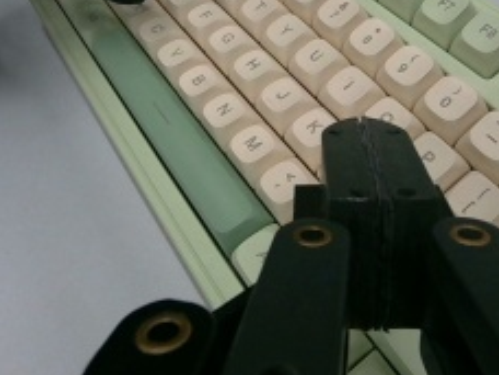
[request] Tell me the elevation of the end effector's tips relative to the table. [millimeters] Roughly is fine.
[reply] 58
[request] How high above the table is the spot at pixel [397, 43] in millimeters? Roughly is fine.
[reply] 27
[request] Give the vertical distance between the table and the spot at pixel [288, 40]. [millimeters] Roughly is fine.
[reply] 26
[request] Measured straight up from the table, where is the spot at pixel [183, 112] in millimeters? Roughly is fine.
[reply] 23
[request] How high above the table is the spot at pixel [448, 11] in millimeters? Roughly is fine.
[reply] 32
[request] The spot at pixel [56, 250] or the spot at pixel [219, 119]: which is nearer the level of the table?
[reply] spot at pixel [56, 250]
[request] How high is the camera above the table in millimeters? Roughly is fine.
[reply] 156
